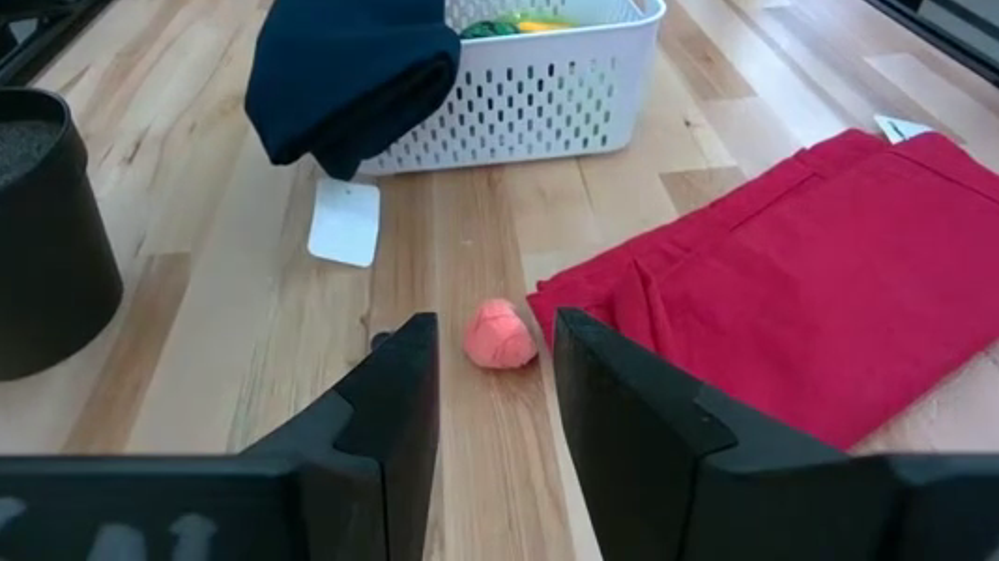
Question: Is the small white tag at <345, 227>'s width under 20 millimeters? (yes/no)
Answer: No.

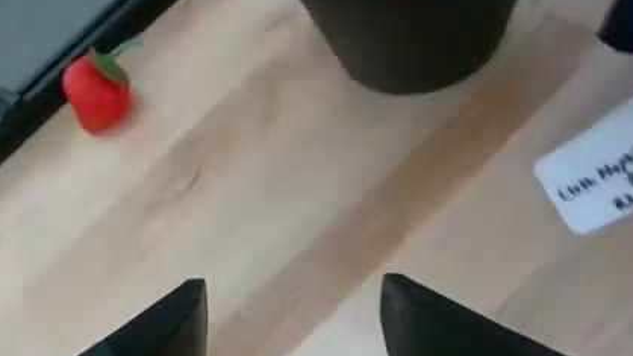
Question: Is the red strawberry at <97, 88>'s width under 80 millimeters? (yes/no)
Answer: Yes.

